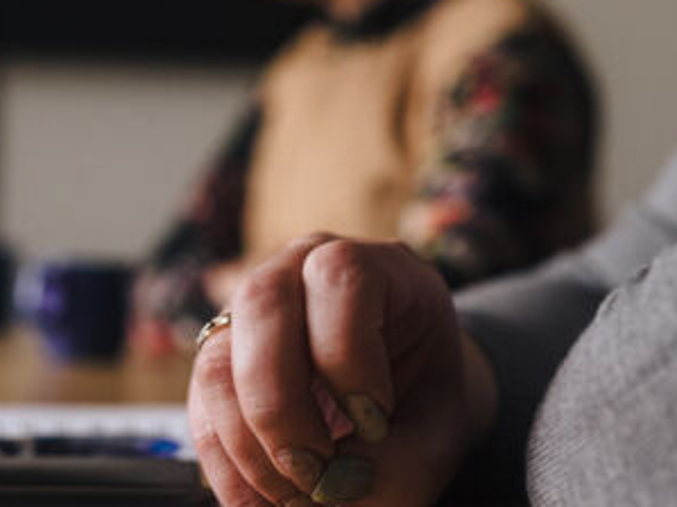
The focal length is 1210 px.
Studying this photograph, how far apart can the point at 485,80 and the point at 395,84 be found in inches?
8.6

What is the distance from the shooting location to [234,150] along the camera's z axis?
5.44ft

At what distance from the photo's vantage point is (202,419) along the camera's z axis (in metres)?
0.39

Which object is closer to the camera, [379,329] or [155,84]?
[379,329]

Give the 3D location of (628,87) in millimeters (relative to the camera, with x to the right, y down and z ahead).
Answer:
(564, -324, 2337)

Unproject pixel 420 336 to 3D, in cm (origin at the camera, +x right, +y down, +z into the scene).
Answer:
(3, 3, 43)

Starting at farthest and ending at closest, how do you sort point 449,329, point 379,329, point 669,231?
point 669,231, point 449,329, point 379,329

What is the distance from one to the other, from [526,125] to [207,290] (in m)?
0.38

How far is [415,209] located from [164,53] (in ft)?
3.73

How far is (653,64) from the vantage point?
2.33 metres

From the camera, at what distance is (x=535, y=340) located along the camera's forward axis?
1.74 ft

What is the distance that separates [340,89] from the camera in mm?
1497

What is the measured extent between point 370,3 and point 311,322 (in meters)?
1.17

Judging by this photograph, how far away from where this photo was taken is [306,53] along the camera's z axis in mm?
1682

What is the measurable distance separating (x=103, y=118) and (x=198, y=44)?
0.22 metres

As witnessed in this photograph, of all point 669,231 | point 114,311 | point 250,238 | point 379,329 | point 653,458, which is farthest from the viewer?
point 250,238

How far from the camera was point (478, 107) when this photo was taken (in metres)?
1.21

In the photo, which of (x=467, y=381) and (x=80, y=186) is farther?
(x=80, y=186)

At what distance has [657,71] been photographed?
2329 mm

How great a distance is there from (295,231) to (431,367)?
3.32 ft

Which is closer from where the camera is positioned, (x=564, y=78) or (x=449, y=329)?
(x=449, y=329)

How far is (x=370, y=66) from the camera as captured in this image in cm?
147

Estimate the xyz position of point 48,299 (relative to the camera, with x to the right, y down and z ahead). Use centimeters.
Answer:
(-25, 4, 106)
